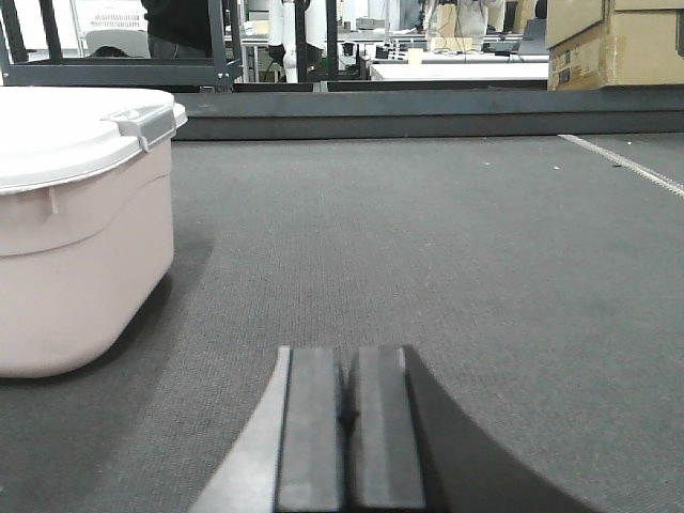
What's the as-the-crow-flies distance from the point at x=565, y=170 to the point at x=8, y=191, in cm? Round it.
approx. 71 centimeters
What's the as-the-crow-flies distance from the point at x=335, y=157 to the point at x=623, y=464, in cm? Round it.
approx. 65 centimeters
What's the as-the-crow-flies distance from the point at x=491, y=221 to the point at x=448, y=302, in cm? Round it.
approx. 19 centimeters
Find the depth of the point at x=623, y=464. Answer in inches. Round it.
approx. 11 inches
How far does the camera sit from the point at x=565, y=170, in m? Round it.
approx. 0.77 meters
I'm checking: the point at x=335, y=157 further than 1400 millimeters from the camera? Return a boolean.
false
